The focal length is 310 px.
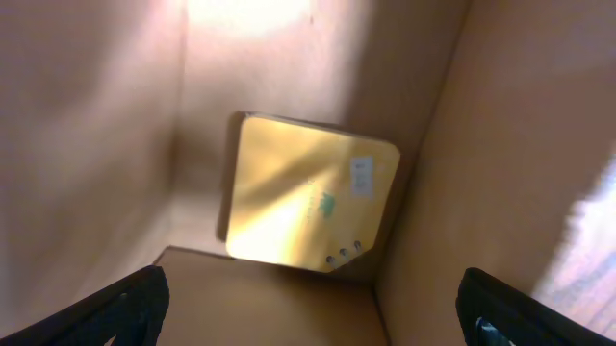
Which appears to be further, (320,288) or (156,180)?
(320,288)

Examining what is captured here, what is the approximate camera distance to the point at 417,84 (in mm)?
155

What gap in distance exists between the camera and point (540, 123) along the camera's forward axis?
0.310 ft

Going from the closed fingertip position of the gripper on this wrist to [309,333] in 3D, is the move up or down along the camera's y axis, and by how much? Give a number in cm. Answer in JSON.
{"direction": "down", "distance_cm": 4.7}

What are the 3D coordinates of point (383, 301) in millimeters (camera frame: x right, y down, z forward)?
(41, 73, 176)

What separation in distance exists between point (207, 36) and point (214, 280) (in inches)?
4.98

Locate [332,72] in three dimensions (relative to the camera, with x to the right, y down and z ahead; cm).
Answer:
(1.1, -5.0, 15.4)

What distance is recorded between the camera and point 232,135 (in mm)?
164

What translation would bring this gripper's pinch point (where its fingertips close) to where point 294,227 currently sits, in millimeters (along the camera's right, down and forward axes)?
(-8, -5, 72)

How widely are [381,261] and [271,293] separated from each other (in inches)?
2.63

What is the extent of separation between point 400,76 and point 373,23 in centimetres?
2.8

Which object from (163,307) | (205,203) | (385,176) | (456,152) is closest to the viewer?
(163,307)

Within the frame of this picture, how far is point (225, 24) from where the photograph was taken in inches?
5.77

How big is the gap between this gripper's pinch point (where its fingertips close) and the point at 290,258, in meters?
0.081

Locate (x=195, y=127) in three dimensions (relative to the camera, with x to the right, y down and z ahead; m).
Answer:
(-0.060, -0.024, 0.163)

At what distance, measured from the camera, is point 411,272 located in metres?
0.153

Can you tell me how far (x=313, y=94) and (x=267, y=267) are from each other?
4.13 inches

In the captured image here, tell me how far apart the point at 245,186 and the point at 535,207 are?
121 millimetres

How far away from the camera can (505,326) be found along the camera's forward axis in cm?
7.3

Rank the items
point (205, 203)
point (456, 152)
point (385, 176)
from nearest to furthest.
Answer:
1. point (456, 152)
2. point (385, 176)
3. point (205, 203)

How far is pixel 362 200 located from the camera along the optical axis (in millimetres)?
160

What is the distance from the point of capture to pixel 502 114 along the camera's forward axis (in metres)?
0.110

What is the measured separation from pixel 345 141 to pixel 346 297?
94 millimetres

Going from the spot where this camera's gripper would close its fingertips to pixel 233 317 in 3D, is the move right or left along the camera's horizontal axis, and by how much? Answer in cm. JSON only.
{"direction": "left", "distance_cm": 3.8}

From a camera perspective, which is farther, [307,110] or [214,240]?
[214,240]

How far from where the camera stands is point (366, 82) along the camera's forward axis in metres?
0.155

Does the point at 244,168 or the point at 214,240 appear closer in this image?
the point at 244,168
